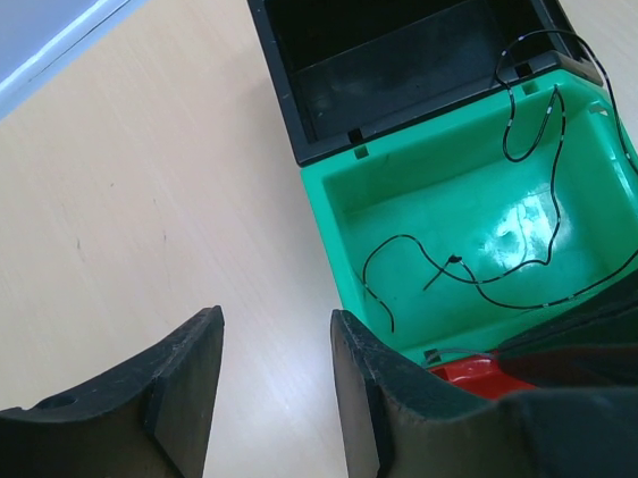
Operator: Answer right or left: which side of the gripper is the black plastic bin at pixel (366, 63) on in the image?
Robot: Right
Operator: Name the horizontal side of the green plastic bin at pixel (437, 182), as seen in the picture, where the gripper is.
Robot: Left
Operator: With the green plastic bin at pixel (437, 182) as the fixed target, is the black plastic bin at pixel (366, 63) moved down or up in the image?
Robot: Down
